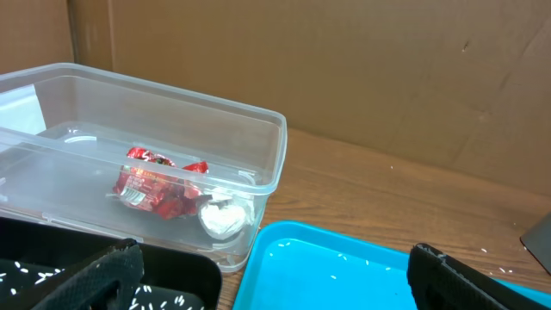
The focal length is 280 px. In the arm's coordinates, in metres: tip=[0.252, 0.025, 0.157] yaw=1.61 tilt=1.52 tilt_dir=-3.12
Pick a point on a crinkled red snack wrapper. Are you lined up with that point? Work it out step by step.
Crinkled red snack wrapper: at (150, 192)
Going straight down, the gripper lands: below the image
Error right in the image ≈ -0.089 m
Error up in the image ≈ 0.130 m
Image right, in the arm's axes = (cos(yaw), sin(yaw)) = (cos(1.61), sin(1.61)) = (-0.039, 0.999)
Image up, in the arm's axes = (-sin(yaw), cos(yaw)) = (-0.999, -0.039)
Move = error right × image right + error up × image up = -0.089 × (-0.039, 0.999) + 0.130 × (-0.999, -0.039) = (-0.126, -0.094) m
New position = tip + move = (0.252, 0.025) + (-0.126, -0.094) = (0.126, -0.069) m
Length of the move = √((-0.126)² + (-0.094)²) = 0.157 m
Lined up (within 0.02 m)? 0.157 ≥ 0.02, so no
